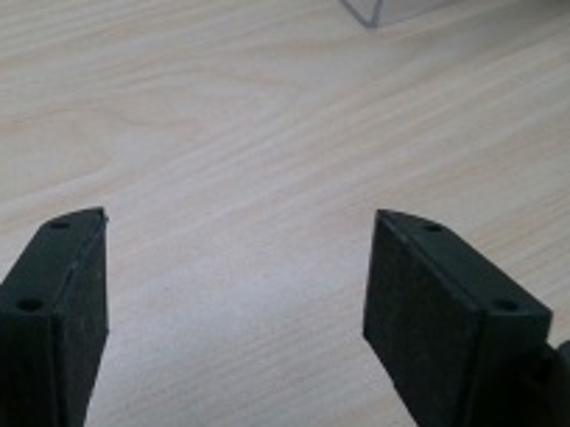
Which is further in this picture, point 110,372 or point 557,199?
point 557,199

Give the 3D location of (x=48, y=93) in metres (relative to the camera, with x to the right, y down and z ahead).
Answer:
(-0.078, -0.040, 0.194)

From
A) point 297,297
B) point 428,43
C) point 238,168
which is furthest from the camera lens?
point 428,43

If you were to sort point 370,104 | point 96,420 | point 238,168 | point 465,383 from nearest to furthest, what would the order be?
point 465,383, point 96,420, point 238,168, point 370,104

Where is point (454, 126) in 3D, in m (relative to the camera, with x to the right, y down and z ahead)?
(0.053, -0.027, 0.206)

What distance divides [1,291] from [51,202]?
99 mm

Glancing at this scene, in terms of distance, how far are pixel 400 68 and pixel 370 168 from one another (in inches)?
1.88

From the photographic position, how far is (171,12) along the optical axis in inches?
8.83

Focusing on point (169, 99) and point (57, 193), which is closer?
point (57, 193)

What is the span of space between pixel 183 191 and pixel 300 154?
39 millimetres

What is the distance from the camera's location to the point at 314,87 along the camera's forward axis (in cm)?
20.9

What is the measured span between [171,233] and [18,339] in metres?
0.097

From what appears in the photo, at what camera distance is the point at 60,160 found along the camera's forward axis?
179 mm

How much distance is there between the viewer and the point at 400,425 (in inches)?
5.68

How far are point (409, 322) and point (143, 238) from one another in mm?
92

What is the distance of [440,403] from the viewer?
86 millimetres

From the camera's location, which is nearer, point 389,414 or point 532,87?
point 389,414

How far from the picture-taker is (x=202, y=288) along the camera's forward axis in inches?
6.26

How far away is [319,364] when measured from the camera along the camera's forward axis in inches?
5.94

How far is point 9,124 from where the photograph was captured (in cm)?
18.5

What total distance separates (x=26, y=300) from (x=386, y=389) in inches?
3.93

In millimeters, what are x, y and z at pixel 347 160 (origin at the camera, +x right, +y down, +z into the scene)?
(18, -16, 192)

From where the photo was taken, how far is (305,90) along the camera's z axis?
0.682 ft
